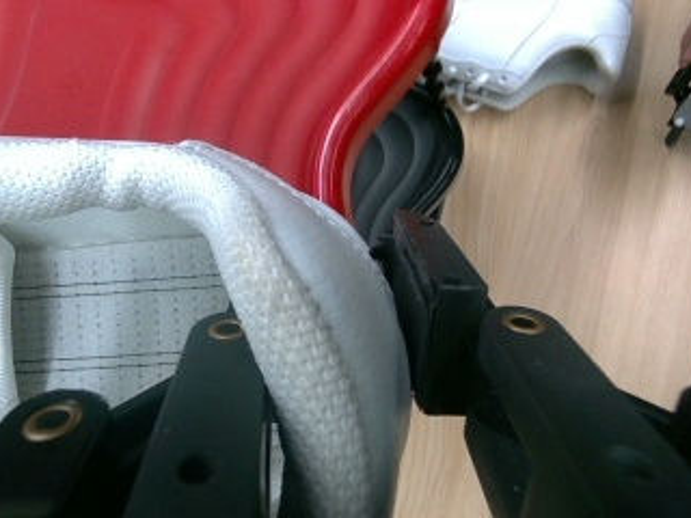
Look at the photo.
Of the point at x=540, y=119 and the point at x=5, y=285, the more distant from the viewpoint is the point at x=540, y=119.
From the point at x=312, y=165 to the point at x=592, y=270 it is 366 mm.
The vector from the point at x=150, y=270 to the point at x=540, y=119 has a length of 475 mm.
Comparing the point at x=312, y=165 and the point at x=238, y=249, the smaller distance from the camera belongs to the point at x=238, y=249.
